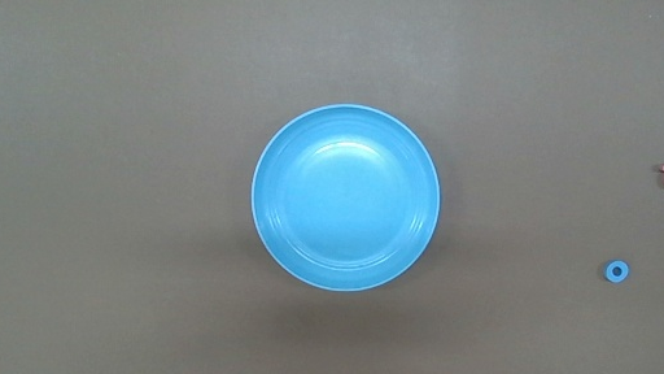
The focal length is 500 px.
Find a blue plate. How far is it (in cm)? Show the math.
Pixel: (344, 190)
Opposite edges: (252, 197), (438, 197)
Size in the image = 438 − 252 = 186 px
Physical size ≈ 19.7 cm
Depth = focal length × physical size ÷ size in the image = 500 × 19.7 ÷ 186 = 53.0 cm
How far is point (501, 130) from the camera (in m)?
0.538
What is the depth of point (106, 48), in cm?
52.5
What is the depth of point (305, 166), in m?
0.537
